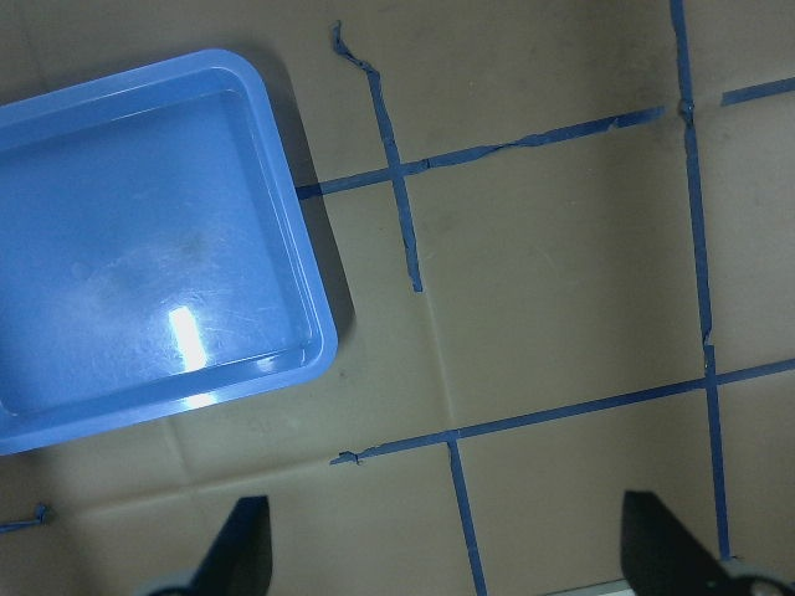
sideways offset of the blue tray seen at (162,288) from fingertips:
left by 8.4 inches
the blue tray forward distance from tips along the tool axis:
13.0 inches
the blue tray vertical displacement from fingertip boresight, wrist camera:
up by 1.2 inches
